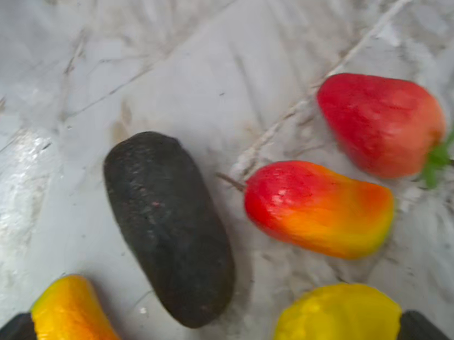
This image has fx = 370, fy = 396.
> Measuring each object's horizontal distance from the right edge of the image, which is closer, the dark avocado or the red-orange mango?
The red-orange mango.
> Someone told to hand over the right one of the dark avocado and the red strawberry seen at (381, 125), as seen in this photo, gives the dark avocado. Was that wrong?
Yes.
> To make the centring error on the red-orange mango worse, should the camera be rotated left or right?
Left.
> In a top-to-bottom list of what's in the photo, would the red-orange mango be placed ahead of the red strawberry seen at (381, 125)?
No.
